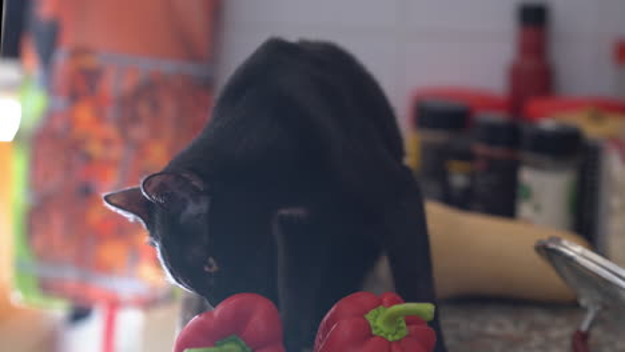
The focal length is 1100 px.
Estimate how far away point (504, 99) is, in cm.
132.0
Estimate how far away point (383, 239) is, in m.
0.810
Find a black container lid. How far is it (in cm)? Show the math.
Pixel: (552, 139)
Edge pixels: (522, 138), (581, 142)
Size in pixels = √((581 − 522)² + (142 − 138)²) = 59 px
True size ≈ 6.0 cm
Distance from the camera = focal length × true size ÷ size in pixels = 1100 × 6.0 ÷ 59 = 111.9 cm
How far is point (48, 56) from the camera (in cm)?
106.4
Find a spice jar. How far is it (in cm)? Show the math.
Pixel: (549, 175)
Edge pixels: (546, 226), (552, 120)
Size in pixels = √((552 − 546)² + (226 − 120)²) = 106 px
True size ≈ 11.0 cm
Distance from the camera = focal length × true size ÷ size in pixels = 1100 × 11.0 ÷ 106 = 114.2 cm
